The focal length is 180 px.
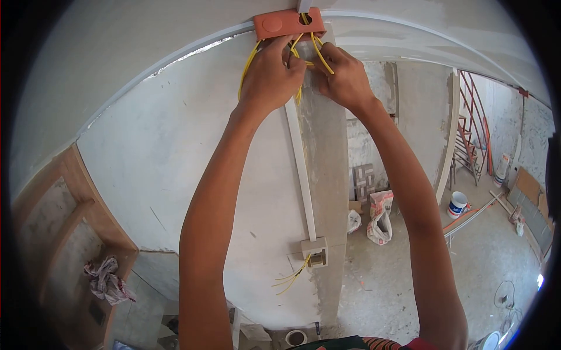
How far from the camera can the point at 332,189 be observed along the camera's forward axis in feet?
1.42

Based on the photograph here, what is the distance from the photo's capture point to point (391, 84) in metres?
1.98

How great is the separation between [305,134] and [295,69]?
0.17 meters

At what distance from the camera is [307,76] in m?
0.29

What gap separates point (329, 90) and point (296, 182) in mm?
221

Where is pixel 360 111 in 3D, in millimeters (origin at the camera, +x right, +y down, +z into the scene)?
(122, -110, 264)

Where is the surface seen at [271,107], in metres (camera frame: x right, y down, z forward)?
(-0.018, -0.086, 0.206)

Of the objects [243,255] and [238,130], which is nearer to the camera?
[238,130]

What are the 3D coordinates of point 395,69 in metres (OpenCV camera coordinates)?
(1.564, -1.564, 1.870)

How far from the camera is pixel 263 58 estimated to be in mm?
190

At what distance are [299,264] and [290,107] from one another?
54.7 centimetres

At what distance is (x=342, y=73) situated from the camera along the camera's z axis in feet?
0.71

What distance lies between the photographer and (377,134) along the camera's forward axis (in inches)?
10.30

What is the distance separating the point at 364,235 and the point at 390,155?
2.25 metres

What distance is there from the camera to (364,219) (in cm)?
240.8

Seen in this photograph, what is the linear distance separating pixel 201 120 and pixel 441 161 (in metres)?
2.23

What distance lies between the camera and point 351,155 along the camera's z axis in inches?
100.20

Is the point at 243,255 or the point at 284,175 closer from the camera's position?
the point at 284,175

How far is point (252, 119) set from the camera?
20.1cm

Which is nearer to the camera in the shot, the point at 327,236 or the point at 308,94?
the point at 308,94

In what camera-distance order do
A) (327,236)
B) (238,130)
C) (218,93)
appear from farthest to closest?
(327,236) > (218,93) > (238,130)

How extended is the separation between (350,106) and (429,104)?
6.546ft

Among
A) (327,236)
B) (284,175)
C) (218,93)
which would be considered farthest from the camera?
(327,236)
